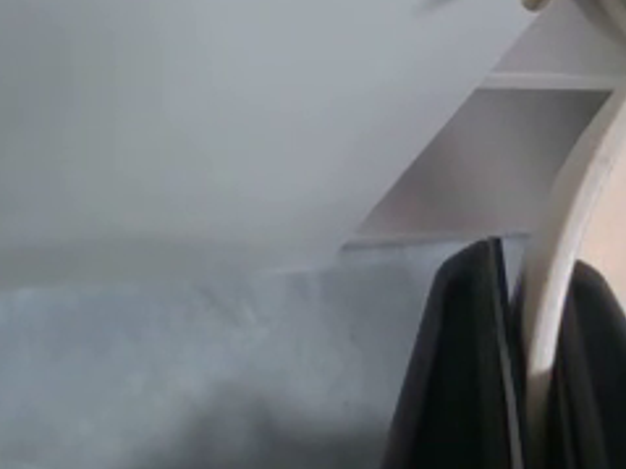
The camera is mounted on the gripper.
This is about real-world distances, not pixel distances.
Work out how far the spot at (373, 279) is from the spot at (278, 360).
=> Straight line: 12.6 centimetres.
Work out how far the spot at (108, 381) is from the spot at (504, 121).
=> Straight line: 42.3 centimetres.
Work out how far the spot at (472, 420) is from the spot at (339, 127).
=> Straight line: 42.4 centimetres.
